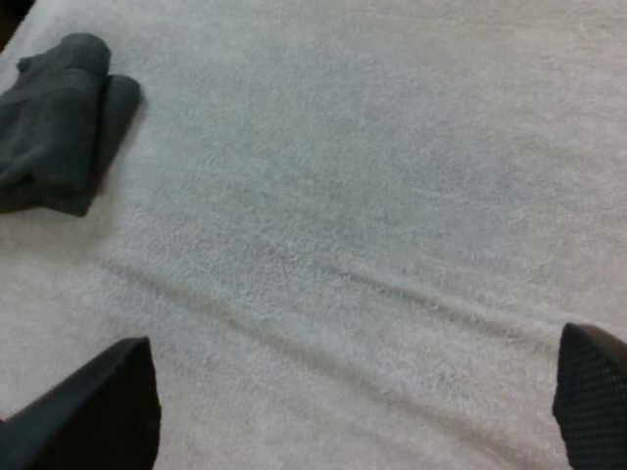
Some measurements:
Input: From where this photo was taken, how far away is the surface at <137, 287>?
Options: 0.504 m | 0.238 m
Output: 0.504 m
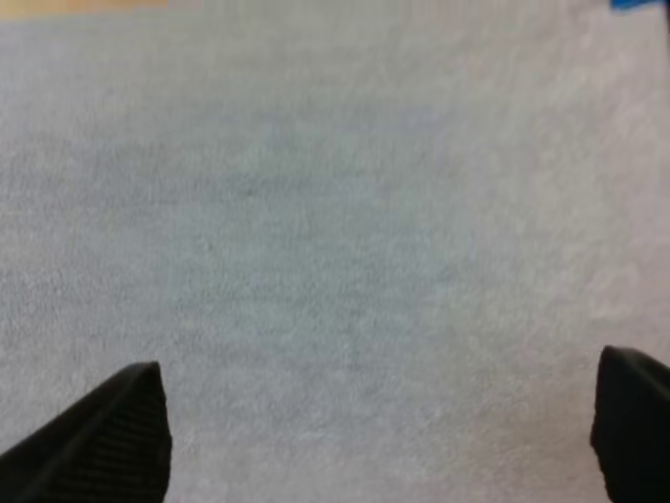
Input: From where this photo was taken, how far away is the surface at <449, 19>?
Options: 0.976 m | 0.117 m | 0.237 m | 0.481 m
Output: 0.481 m
